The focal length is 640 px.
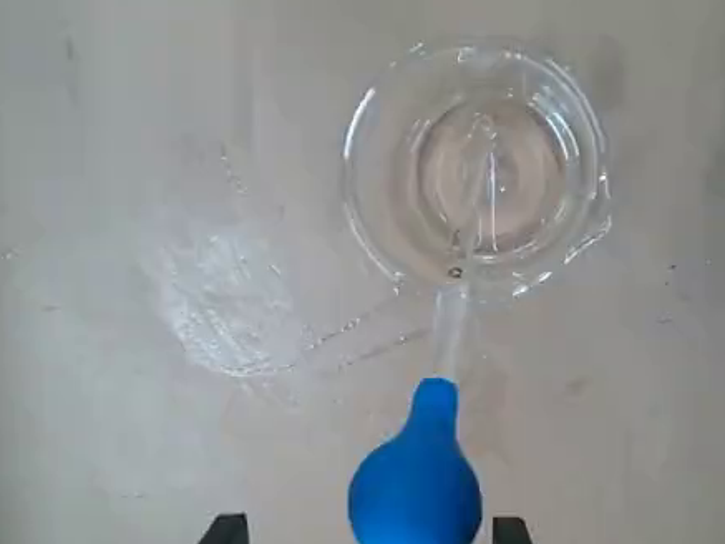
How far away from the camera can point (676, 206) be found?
1.031ft

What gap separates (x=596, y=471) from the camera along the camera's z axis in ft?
1.12

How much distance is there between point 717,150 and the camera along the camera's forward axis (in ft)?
1.01

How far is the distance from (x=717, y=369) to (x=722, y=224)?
0.07 m

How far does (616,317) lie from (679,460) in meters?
0.09

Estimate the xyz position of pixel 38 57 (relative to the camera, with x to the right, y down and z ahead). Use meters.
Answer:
(-0.185, -0.123, 0.390)

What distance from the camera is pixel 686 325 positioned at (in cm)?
32.0

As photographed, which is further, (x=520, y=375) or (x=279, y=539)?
(x=279, y=539)

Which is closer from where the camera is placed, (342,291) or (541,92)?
(541,92)

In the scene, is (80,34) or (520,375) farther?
(80,34)

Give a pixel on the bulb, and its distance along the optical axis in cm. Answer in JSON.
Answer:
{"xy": [415, 498], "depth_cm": 14.5}

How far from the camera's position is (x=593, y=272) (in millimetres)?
328

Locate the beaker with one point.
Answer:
(473, 163)

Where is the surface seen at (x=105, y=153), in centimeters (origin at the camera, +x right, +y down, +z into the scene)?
(-14.8, -6.8, 38.8)

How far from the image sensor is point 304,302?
0.37 m

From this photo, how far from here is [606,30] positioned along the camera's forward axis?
31.3 cm

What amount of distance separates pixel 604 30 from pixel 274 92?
173 mm

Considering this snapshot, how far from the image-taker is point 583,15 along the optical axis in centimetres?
31.5

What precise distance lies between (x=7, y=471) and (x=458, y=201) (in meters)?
0.35
